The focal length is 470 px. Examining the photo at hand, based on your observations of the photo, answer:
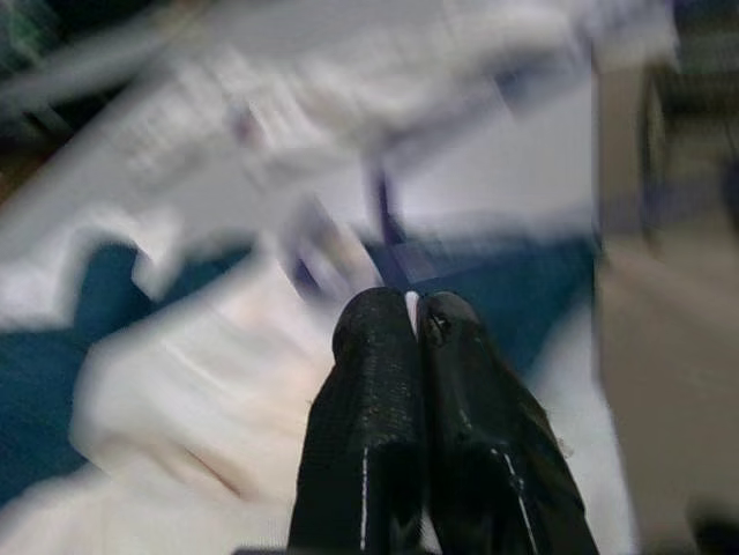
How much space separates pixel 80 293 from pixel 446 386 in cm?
27.3

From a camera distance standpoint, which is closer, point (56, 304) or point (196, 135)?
point (56, 304)

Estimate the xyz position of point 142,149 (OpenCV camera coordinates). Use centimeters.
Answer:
(-26.8, -15.1, 53.8)

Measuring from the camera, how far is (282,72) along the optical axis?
509mm

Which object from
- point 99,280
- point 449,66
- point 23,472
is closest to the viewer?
point 23,472

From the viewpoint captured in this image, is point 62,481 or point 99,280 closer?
point 62,481

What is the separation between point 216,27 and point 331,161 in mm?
636

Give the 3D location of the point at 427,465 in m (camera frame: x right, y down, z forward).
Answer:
(0.007, 0.024, 0.060)

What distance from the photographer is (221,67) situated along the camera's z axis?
59.7 cm

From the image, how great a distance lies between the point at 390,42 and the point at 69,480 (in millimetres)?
409

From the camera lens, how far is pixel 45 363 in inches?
8.24

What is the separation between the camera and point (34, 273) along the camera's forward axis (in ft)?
1.286

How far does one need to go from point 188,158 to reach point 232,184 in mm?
107

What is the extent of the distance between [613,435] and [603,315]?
2.42 inches

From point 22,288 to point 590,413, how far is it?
0.420 meters

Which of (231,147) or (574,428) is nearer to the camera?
(574,428)

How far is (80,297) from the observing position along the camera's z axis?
264mm

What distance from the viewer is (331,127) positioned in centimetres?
42.1

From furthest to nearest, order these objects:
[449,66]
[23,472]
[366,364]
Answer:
[449,66]
[23,472]
[366,364]

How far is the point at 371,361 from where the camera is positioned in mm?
66

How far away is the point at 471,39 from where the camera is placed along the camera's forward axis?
412 millimetres

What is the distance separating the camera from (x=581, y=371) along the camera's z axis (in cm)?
20.3

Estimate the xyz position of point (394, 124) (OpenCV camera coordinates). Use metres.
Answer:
(0.018, -0.137, 0.409)
